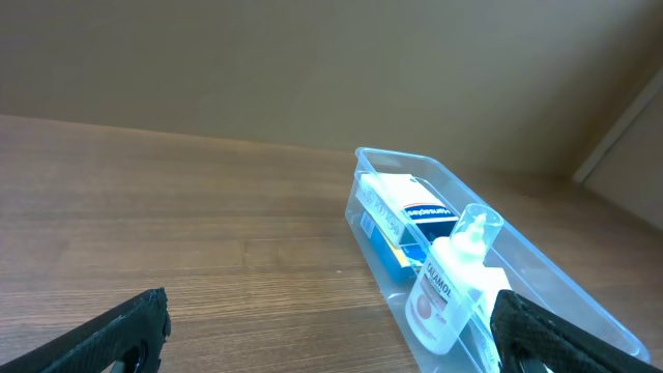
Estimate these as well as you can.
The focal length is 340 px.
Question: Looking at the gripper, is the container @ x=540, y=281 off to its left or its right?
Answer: Right, judging by the image.

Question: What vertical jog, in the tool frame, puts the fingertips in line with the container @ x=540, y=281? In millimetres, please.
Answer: The gripper should go 147 millimetres down.

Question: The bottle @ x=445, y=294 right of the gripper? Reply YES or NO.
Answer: YES

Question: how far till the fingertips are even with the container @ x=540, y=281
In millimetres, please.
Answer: 175 millimetres ahead.

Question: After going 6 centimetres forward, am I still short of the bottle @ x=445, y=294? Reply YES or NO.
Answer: YES

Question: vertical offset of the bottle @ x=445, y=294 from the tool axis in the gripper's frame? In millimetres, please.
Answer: Move 124 millimetres down.

